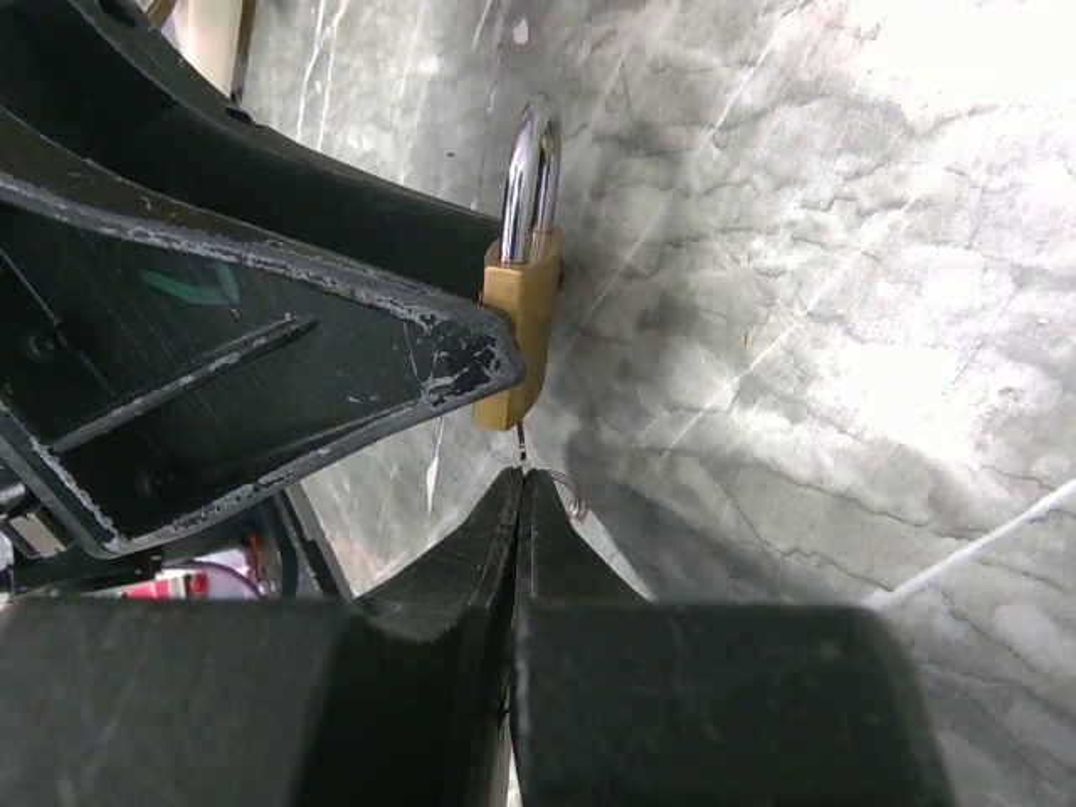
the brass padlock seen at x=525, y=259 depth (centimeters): 11
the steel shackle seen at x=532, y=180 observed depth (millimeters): 106
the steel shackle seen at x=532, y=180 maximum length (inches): 1
